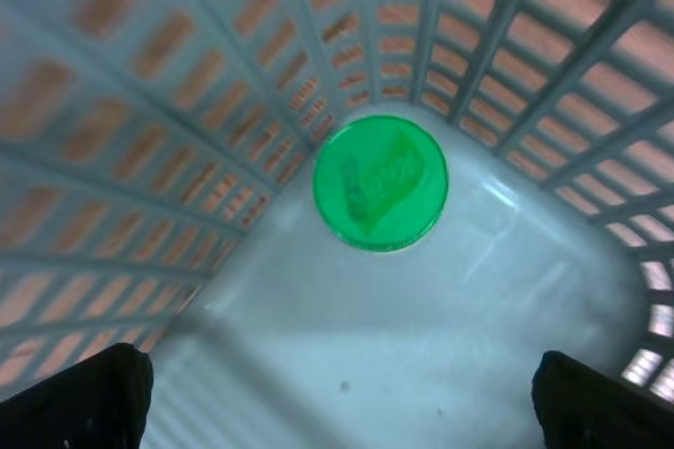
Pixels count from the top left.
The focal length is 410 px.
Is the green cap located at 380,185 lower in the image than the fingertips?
No.
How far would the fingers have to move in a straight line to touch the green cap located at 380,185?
11.6 centimeters.
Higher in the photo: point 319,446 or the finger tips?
The finger tips.
